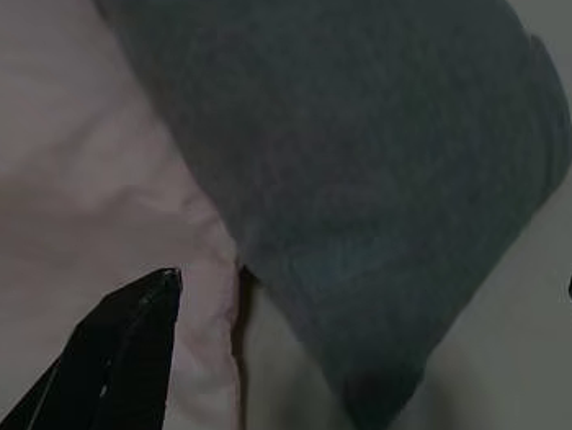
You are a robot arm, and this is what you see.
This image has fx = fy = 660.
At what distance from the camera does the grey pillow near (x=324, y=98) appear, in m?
0.266 metres
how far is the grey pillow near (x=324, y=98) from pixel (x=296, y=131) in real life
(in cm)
1.7 centimetres
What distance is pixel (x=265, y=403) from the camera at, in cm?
34.7 centimetres
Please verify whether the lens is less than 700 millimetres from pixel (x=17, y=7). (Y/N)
Y
